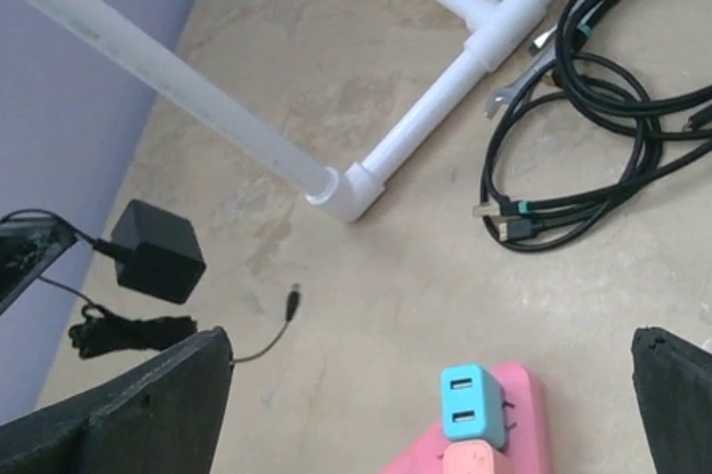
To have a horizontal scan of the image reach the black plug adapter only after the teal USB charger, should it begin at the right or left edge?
right
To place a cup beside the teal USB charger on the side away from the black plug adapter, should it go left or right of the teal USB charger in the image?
right
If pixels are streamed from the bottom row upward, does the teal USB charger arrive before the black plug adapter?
yes
